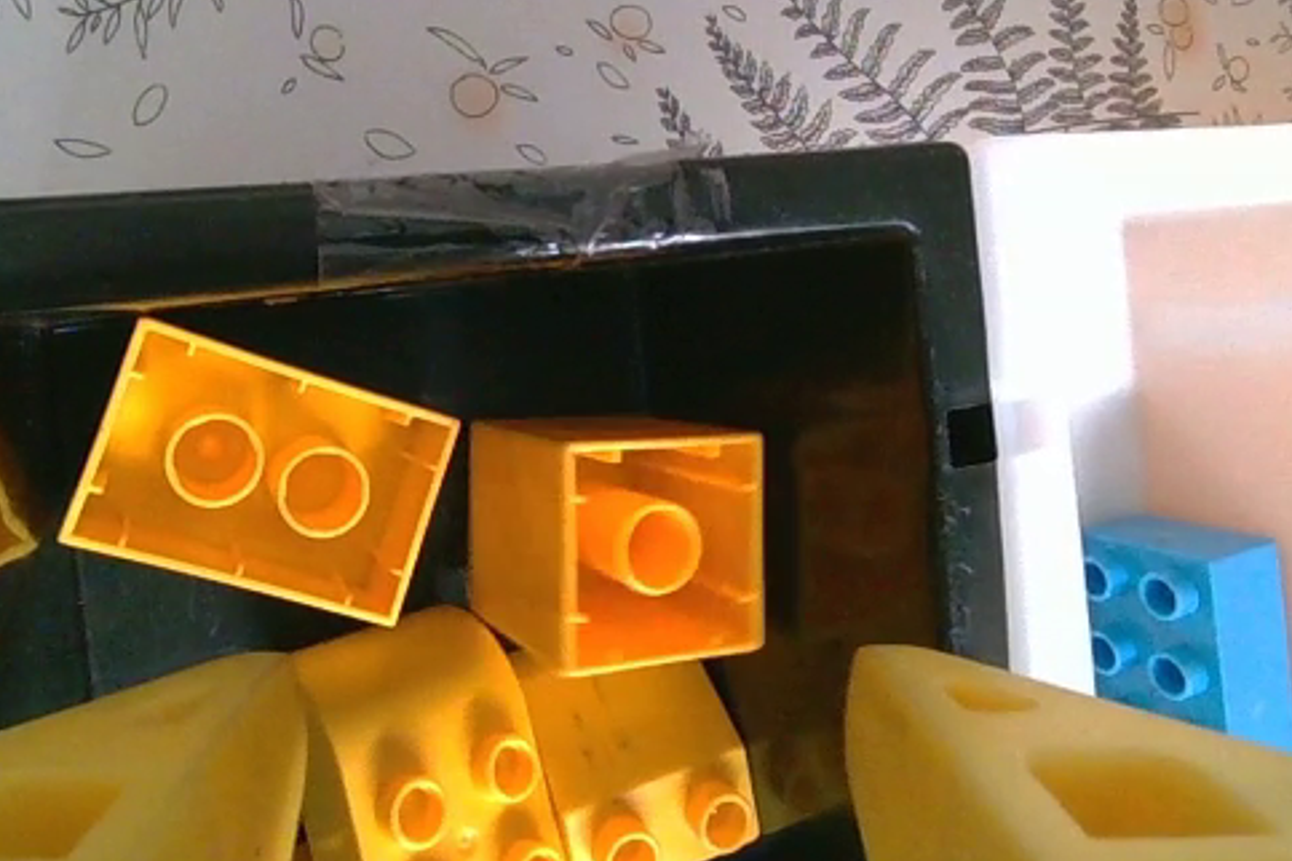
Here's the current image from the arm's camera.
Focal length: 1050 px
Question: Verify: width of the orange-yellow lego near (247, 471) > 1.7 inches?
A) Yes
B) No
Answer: B) No

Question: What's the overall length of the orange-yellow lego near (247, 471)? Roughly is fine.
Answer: 2 inches.

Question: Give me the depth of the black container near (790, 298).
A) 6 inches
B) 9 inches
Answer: A) 6 inches

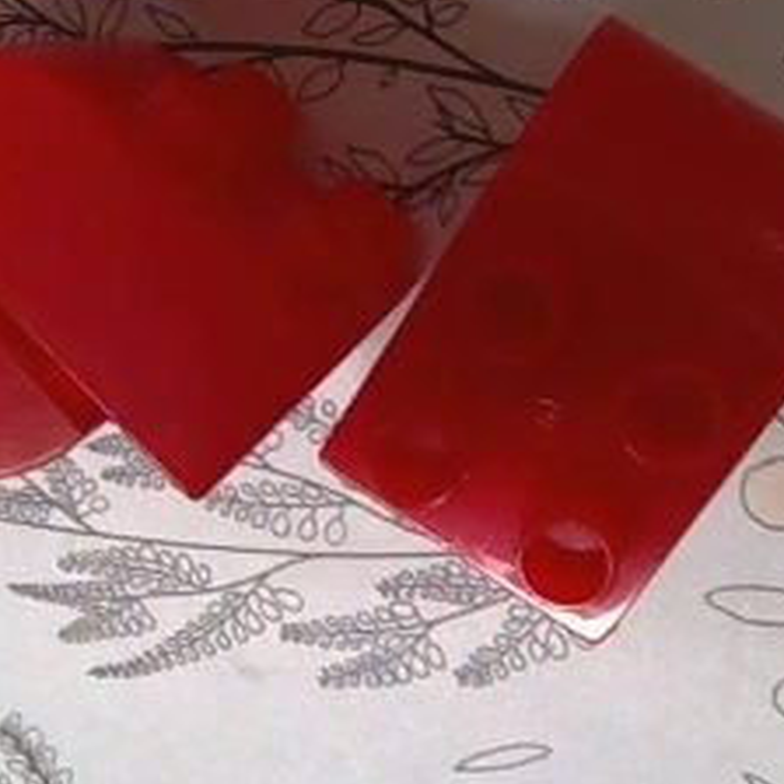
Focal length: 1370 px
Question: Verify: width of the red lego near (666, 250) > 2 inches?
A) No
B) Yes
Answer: A) No

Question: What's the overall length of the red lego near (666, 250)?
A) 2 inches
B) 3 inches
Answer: A) 2 inches

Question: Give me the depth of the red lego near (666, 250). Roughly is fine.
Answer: 5 inches.

